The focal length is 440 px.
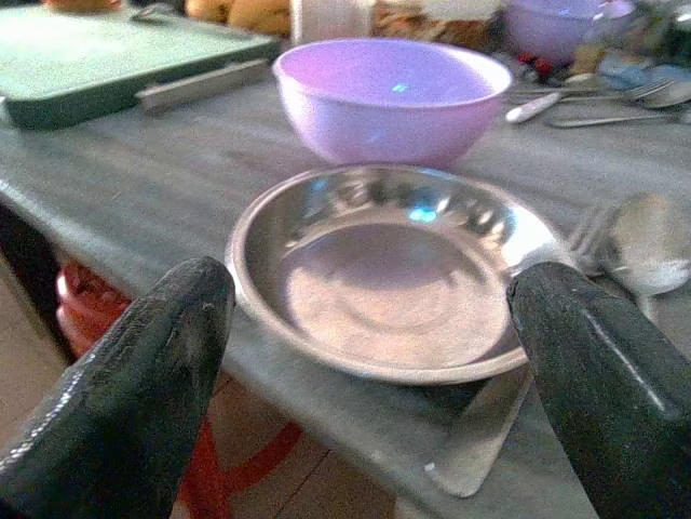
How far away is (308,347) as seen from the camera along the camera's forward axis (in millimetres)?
139

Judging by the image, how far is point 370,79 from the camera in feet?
1.013

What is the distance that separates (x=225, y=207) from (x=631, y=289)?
0.207 metres

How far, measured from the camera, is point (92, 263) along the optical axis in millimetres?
219

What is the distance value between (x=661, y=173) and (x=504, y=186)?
127 mm

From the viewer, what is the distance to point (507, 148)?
1.038ft

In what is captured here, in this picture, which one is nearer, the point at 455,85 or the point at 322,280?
the point at 322,280

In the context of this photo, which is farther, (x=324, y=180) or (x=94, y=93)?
(x=94, y=93)

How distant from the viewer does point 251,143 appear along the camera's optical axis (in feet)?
1.007

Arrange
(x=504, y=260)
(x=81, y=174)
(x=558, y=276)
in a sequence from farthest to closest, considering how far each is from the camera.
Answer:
(x=81, y=174), (x=504, y=260), (x=558, y=276)

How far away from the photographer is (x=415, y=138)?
22.7 centimetres

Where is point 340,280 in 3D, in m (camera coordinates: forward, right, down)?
(0.196, -0.001, 0.012)

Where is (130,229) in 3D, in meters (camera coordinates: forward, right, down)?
(0.225, -0.111, -0.013)

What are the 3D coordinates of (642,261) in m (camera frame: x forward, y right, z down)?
(0.204, 0.144, 0.003)

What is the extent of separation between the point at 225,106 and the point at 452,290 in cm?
26.1

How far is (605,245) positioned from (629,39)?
1.384 feet

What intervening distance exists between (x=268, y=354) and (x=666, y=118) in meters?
0.416

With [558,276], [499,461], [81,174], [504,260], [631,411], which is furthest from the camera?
[81,174]

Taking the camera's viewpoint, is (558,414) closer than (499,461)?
Yes

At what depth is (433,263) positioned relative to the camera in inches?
8.13

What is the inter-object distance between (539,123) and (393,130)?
200 millimetres

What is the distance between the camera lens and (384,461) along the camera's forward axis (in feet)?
0.459

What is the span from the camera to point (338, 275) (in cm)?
19.9
